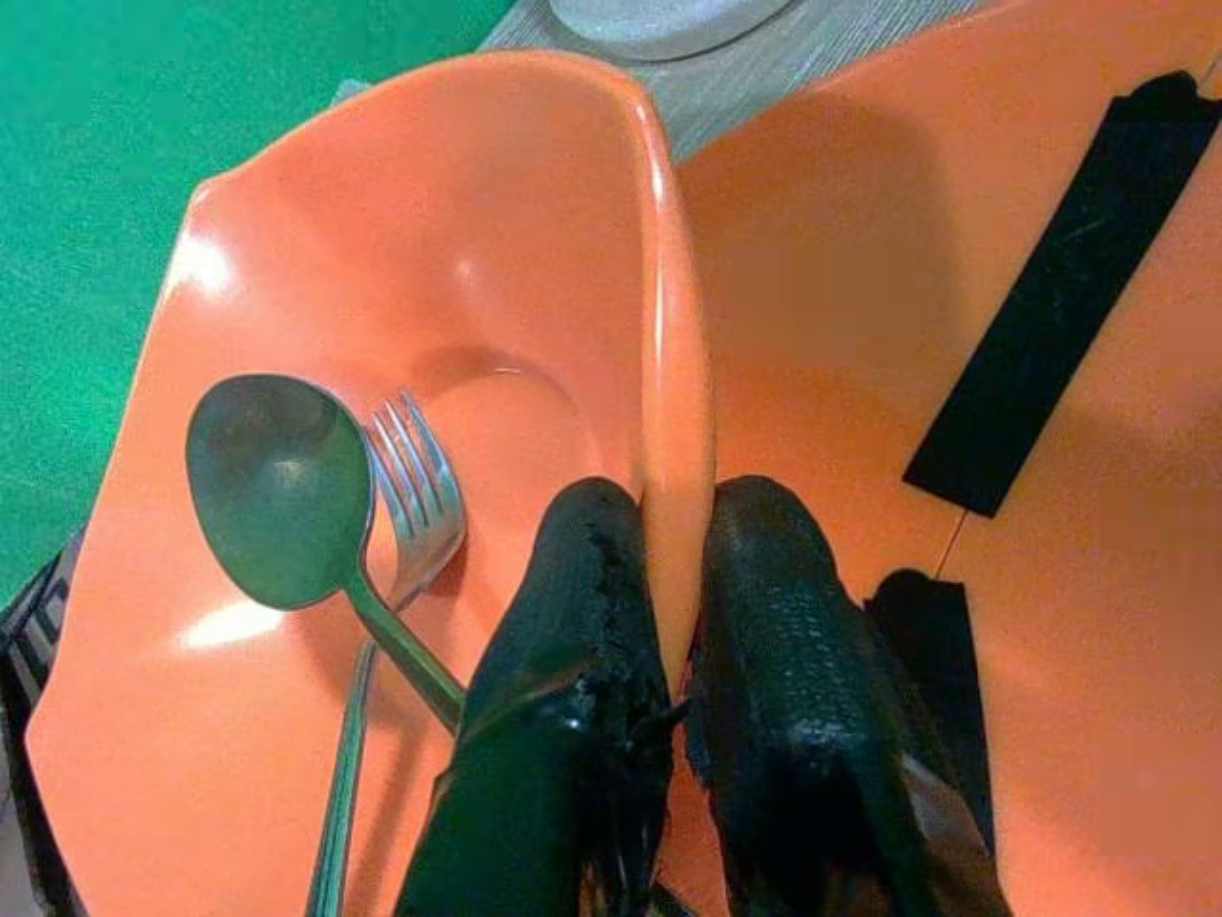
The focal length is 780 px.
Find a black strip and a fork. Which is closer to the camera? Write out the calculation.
Black strip: at (1156, 132), depth ~ 15.4 cm
Fork: at (413, 472), depth ~ 18.2 cm
Depths: 15.4 < 18.2
Answer: black strip
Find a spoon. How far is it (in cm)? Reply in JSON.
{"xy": [277, 459], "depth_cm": 16.1}
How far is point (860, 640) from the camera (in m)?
0.065
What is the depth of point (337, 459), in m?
0.158
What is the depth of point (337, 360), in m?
0.196
